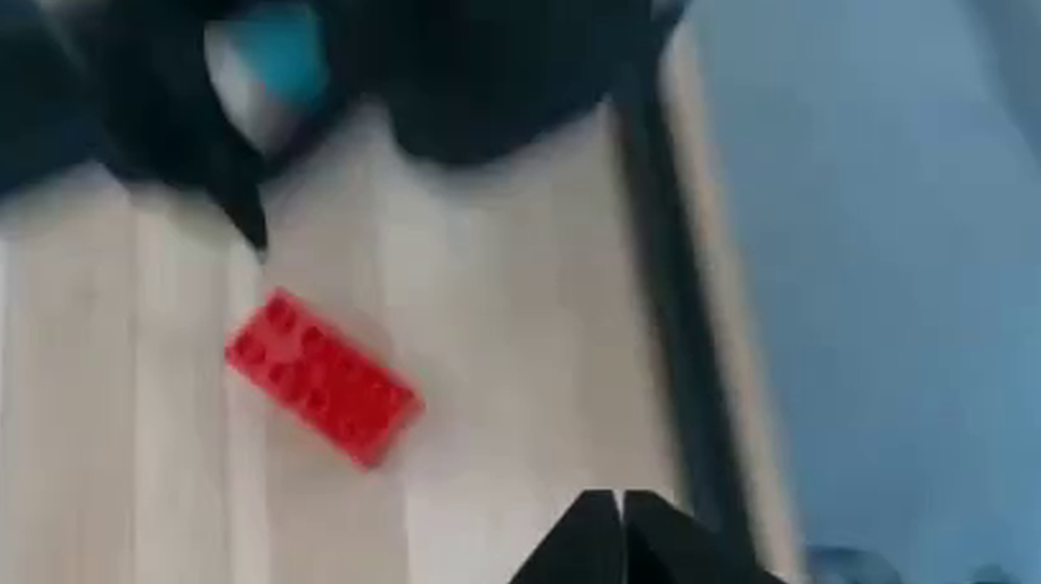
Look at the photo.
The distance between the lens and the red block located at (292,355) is 301 millimeters.
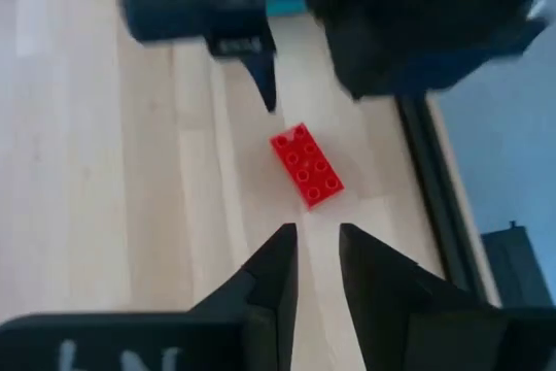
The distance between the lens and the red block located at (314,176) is 272 millimeters.
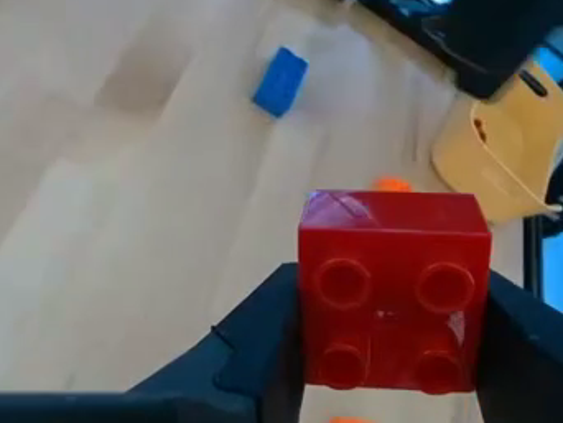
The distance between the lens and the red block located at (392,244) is 86 millimeters.
